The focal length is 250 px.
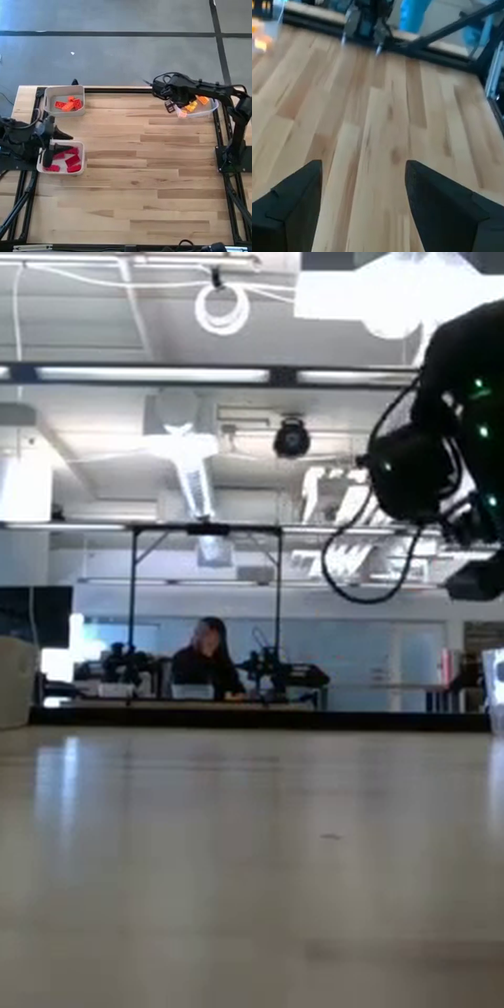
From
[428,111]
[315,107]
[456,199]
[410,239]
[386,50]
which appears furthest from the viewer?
[386,50]

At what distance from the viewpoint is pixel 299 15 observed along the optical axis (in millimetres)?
741

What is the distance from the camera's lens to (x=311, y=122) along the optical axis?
0.460m

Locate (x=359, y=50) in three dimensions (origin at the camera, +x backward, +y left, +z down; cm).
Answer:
(-71.6, 5.4, -21.9)

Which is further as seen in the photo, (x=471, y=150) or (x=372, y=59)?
(x=372, y=59)

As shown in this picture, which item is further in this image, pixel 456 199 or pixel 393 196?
pixel 393 196

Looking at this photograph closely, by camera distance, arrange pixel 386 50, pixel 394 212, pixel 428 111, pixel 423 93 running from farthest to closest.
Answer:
1. pixel 386 50
2. pixel 423 93
3. pixel 428 111
4. pixel 394 212

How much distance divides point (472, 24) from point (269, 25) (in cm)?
52.4

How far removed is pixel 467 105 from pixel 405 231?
0.404 m

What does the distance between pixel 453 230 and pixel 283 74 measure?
1.772 ft

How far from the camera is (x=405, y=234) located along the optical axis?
35.9cm

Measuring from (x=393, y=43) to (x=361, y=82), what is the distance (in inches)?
8.78

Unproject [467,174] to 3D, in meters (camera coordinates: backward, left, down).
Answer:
(-0.480, -0.162, 0.090)

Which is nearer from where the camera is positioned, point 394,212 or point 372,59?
point 394,212

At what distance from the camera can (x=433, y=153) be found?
0.494 m

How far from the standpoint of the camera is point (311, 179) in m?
0.081

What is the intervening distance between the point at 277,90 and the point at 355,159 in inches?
8.85

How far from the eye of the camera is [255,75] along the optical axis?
1.666 ft

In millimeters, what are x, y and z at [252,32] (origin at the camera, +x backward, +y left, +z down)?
(-534, 287, -215)

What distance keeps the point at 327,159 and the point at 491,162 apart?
330 mm

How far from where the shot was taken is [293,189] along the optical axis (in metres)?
0.073

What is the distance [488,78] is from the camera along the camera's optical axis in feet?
2.419

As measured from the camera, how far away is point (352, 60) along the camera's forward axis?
2.162ft
